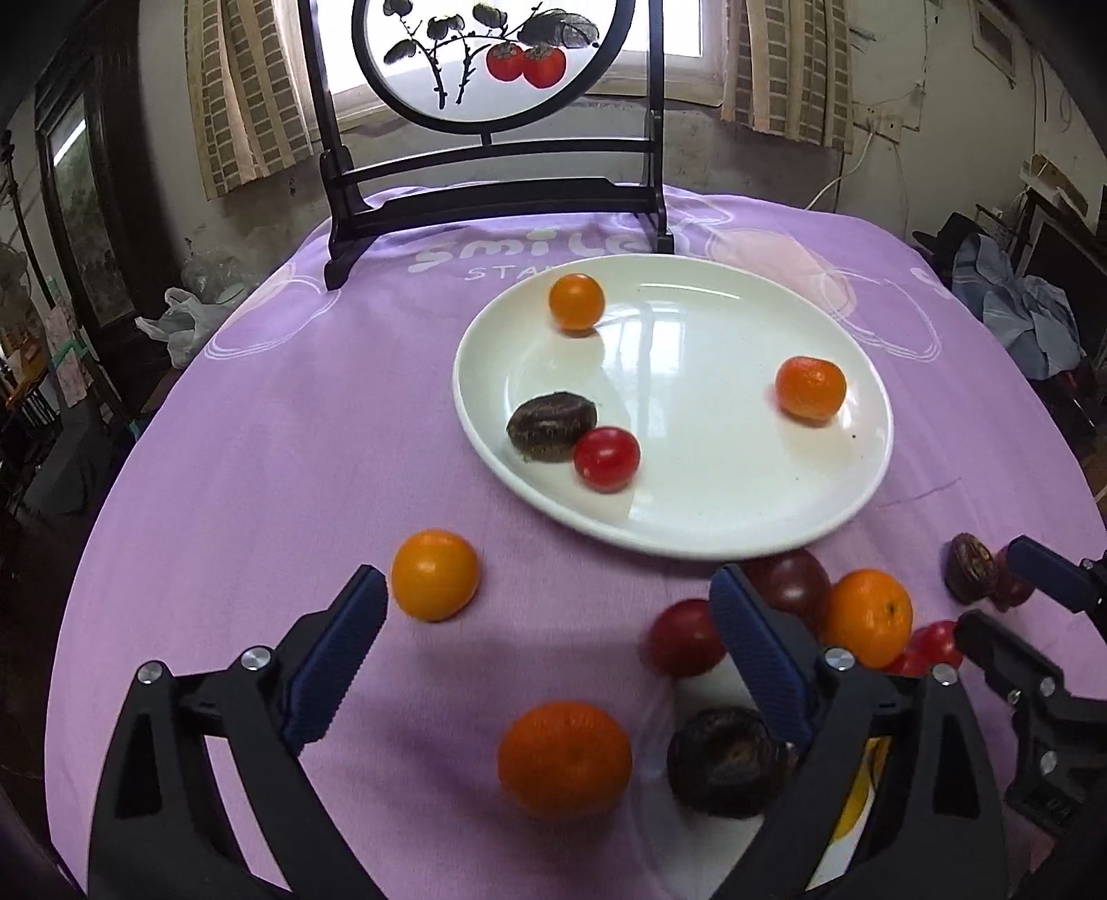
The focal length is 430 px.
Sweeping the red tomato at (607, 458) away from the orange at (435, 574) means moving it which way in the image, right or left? Right.
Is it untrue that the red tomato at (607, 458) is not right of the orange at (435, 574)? Yes.
